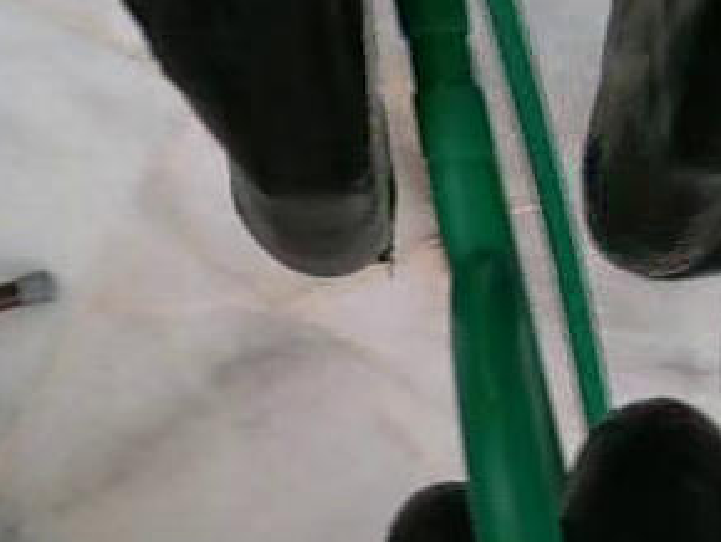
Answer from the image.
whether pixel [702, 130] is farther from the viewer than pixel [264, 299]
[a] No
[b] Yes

[a] No

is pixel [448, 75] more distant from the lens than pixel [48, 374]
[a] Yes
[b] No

[b] No

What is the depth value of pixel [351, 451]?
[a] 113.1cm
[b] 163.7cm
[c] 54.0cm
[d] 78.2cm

[d] 78.2cm

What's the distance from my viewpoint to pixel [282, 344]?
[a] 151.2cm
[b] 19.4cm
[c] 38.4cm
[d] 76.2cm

[d] 76.2cm

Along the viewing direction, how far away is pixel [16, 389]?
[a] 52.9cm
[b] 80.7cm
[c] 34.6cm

[b] 80.7cm

